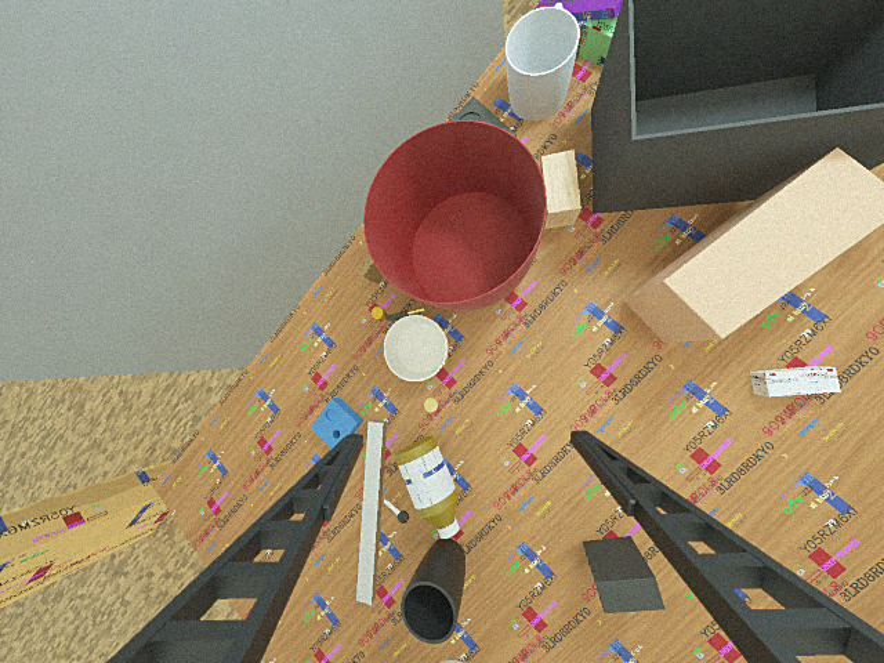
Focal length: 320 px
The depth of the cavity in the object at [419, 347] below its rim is 3.2 centimeters.
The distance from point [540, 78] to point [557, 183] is 13.5 centimeters.
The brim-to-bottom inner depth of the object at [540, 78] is 8.7 centimeters.
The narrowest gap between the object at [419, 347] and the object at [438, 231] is 2.3 centimeters.
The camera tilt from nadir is 14 degrees.
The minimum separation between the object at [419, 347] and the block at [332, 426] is 10.8 centimeters.
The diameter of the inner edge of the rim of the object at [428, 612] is 6.3 centimeters.
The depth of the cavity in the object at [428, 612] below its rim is 10.4 centimeters.
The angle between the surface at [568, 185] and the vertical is 90 degrees.
